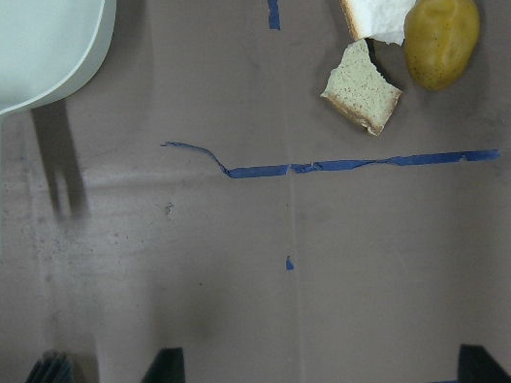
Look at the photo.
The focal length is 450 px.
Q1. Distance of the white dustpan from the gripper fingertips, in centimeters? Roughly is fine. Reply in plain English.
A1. The distance separating the white dustpan from the fingertips is 42 centimeters.

